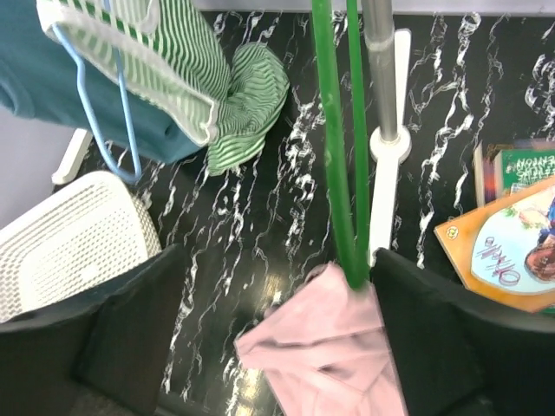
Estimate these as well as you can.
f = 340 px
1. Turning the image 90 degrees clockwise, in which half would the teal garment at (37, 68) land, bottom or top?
top
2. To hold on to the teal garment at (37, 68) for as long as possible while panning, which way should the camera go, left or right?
left
